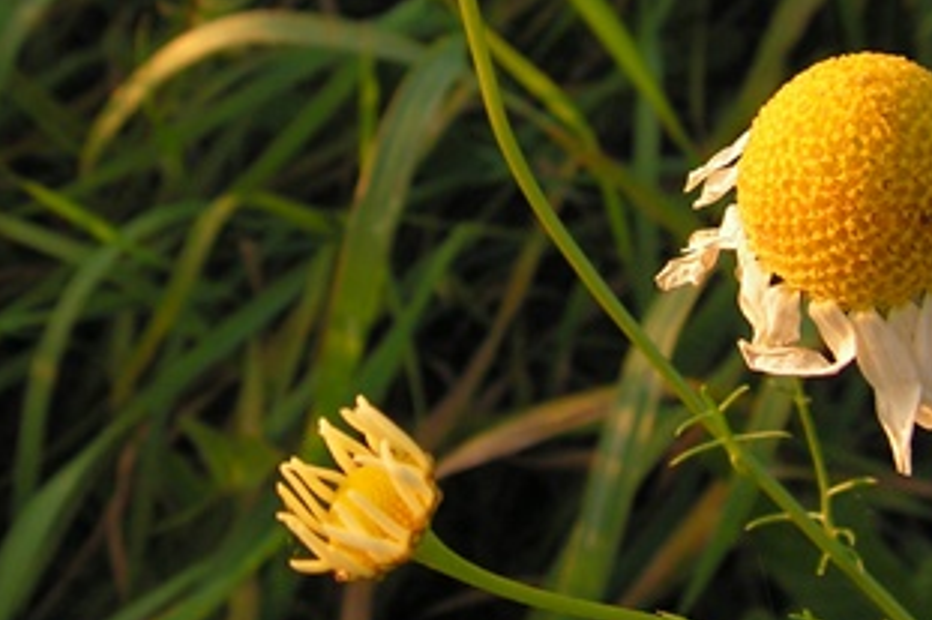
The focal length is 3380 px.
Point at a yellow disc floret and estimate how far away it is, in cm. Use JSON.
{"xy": [867, 181], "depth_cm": 22.5}
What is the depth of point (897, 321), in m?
0.228
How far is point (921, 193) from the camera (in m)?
0.225
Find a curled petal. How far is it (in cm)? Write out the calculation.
Position in the image: (888, 381)
Opposite edges: (870, 310), (909, 474)
Size in pixels = √((909 − 870)² + (474 − 310)²) = 169 px
Physical size ≈ 1.1 cm
Depth = focal length × physical size ÷ size in pixels = 3380 × 1.1 ÷ 169 = 22.0 cm
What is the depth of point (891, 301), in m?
0.226
